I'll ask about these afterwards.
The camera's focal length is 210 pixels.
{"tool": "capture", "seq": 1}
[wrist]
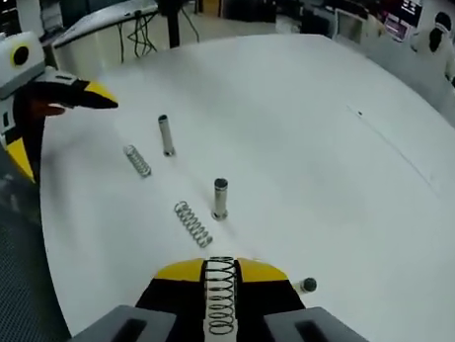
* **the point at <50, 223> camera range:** 7 inches
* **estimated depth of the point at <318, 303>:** 6 inches
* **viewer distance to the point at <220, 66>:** 18 inches
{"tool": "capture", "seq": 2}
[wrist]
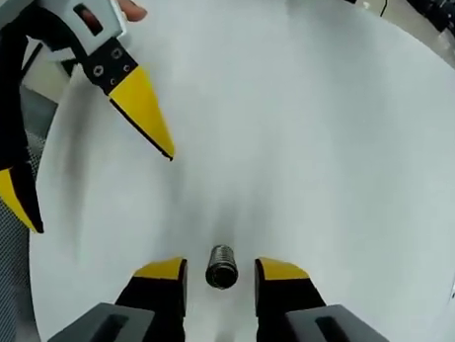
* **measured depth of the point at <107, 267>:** 5 inches
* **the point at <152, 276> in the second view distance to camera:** 3 inches
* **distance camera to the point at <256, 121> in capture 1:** 13 inches
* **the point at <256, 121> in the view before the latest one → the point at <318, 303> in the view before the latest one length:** 11 inches
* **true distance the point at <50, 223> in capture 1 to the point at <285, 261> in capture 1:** 11 inches
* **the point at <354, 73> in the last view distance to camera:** 7 inches
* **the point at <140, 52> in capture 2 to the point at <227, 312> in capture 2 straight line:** 10 inches
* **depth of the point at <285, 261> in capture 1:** 8 inches
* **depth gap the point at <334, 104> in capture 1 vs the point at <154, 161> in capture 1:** 5 inches
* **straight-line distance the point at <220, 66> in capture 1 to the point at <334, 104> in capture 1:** 11 inches
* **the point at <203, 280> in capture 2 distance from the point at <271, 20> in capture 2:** 11 inches
